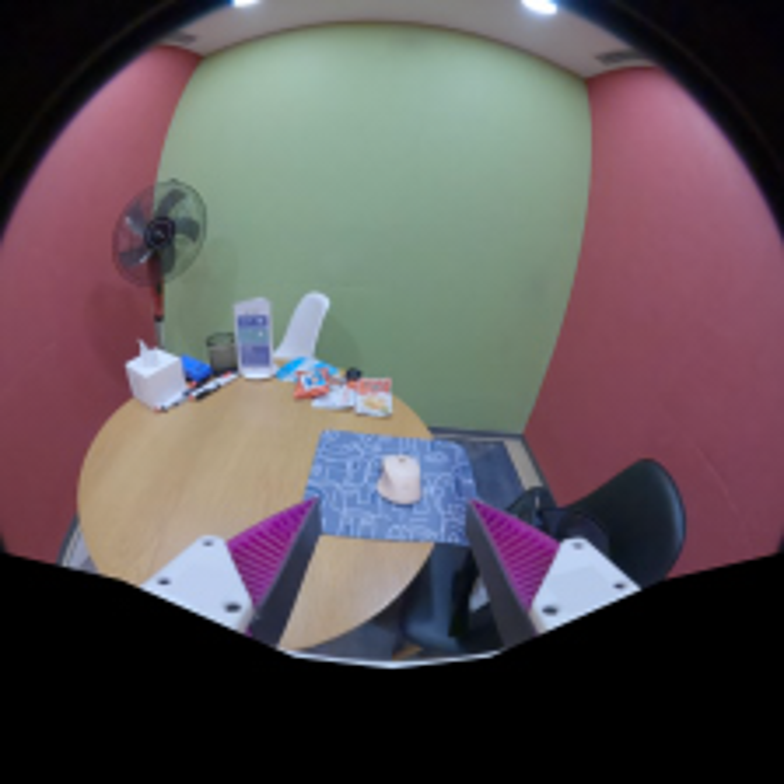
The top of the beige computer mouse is 4.4 centimeters above the work surface.
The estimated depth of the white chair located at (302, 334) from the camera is 120.8 centimeters.
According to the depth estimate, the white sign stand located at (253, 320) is 69.7 centimeters from the camera.
